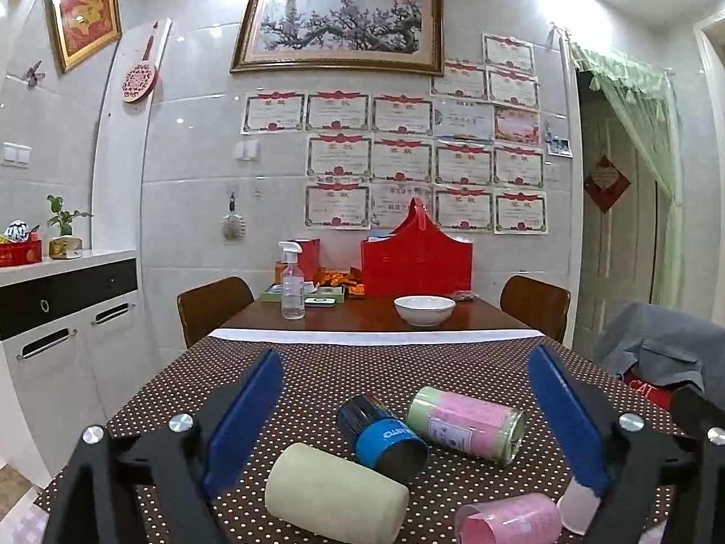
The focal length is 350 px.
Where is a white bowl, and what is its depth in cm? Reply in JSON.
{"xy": [427, 314], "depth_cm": 89.4}
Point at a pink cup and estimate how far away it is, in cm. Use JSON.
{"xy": [499, 534], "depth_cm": 18.1}
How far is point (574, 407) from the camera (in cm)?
8.2
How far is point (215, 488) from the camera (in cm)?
6.0
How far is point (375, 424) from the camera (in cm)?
33.4
